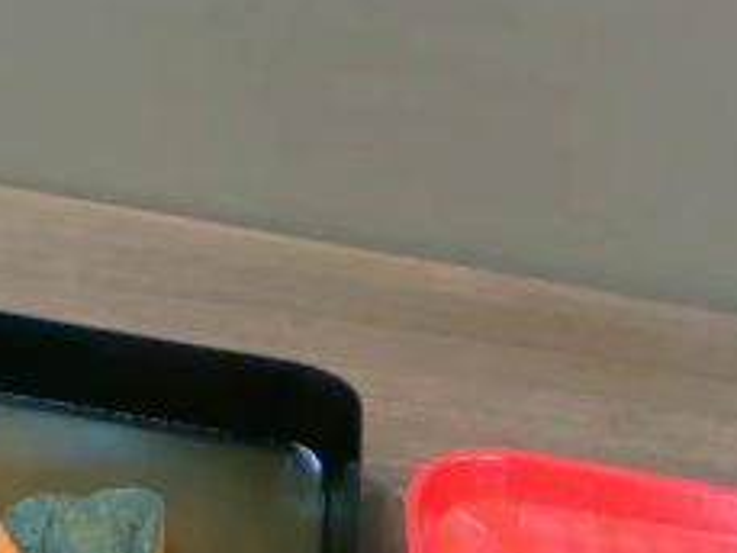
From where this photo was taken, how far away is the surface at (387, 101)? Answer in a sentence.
That's 60.6cm.

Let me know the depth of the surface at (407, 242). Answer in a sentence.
The surface at (407, 242) sits about 64.5cm away.

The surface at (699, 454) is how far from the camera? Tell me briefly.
Close to 49.2cm.

